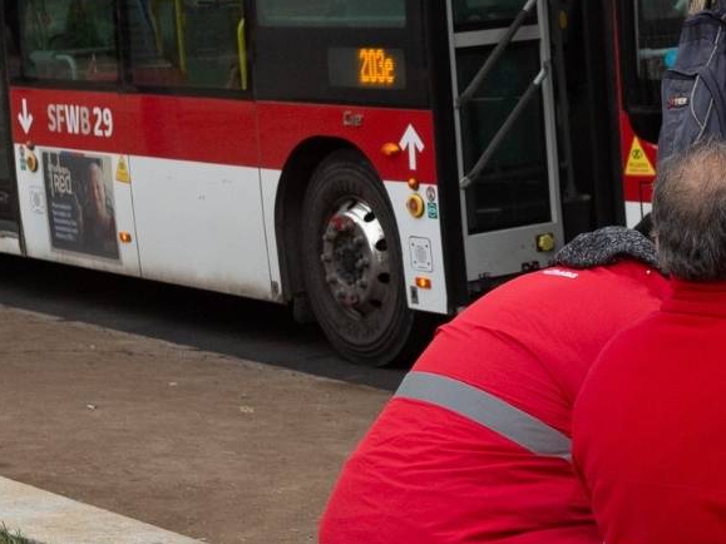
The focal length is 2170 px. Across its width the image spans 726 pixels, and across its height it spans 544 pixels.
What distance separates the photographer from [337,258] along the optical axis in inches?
451

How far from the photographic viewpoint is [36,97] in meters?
14.1

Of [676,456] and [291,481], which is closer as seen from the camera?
[676,456]

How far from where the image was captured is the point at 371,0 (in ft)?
35.9

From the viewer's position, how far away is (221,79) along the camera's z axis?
1217cm

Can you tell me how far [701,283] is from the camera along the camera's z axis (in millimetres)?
3932

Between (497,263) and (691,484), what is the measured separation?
6749 millimetres

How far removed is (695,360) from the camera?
3.89m

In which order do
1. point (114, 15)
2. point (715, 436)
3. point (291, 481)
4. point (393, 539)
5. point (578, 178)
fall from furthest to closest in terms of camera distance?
point (114, 15), point (578, 178), point (291, 481), point (393, 539), point (715, 436)

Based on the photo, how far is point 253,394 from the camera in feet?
34.7

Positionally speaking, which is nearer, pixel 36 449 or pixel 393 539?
pixel 393 539

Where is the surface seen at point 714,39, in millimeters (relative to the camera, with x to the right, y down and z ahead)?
(821, -545, 5019)

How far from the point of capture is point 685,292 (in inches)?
156

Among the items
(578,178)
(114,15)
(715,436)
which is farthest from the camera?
(114,15)

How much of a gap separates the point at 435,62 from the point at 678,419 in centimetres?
674

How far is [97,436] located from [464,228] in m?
2.13

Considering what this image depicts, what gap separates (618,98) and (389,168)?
159 cm

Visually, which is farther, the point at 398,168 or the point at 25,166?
the point at 25,166

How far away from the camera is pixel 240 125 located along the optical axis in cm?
1203

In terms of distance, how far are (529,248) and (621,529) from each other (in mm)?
6673

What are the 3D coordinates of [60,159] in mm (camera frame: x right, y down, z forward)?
(-1884, -708, 13838)

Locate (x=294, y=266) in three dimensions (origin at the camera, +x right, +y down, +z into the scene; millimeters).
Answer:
(-368, -32, 11801)

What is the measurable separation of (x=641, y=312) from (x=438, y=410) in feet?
1.65
